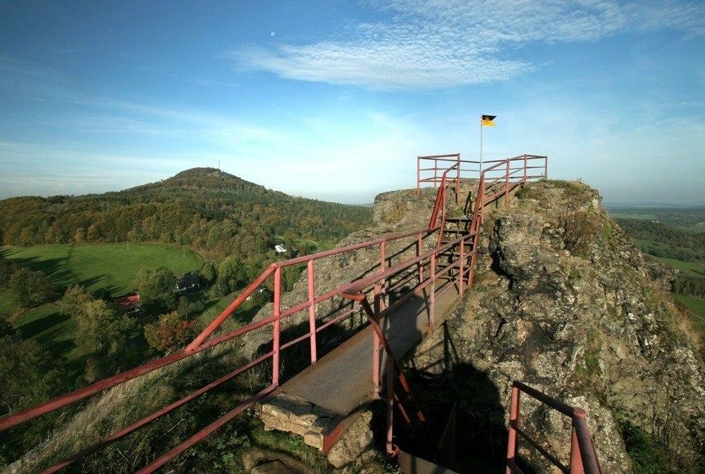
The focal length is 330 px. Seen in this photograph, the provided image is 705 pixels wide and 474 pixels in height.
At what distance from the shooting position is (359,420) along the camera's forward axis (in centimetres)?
337

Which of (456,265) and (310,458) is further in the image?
(456,265)

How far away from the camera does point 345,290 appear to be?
3.12 meters

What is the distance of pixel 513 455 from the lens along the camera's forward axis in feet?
10.1

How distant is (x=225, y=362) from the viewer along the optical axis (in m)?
5.20

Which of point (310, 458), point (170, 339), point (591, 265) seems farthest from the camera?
point (170, 339)

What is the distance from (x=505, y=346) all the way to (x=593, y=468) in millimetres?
5583

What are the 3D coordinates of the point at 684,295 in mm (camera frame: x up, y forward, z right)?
(-7770, 43844, 44137)

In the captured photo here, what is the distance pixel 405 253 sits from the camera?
9.62 m

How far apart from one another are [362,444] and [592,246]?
27.8ft

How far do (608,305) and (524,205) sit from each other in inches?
141

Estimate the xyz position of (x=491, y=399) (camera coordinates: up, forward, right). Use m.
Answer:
(-3.05, 6.18, 2.59)

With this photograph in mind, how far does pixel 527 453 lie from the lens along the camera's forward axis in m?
5.57

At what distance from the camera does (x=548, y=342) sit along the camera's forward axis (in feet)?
21.9

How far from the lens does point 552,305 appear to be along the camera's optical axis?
23.1 ft

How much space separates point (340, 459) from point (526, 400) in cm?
459

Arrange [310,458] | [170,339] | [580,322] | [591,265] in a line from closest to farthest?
1. [310,458]
2. [580,322]
3. [591,265]
4. [170,339]

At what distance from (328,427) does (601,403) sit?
20.5 feet

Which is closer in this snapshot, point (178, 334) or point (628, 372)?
point (628, 372)

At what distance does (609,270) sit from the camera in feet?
27.8

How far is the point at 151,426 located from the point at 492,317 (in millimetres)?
6423

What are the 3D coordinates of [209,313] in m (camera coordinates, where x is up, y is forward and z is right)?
(-16.36, 70.94, -30.67)

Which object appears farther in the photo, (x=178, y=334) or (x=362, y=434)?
(x=178, y=334)
